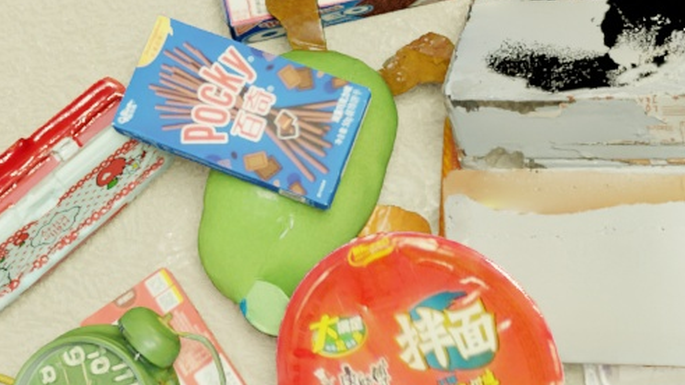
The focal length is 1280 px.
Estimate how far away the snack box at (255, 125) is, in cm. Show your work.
Endpoints: (134, 71), (351, 151)
True size ≈ 15.6 cm
Apparent size = √((351 − 134)² + (151 − 71)²) = 231 px
Depth = focal length × true size / apparent size = 1280 × 15.6 / 231 = 86.4 cm
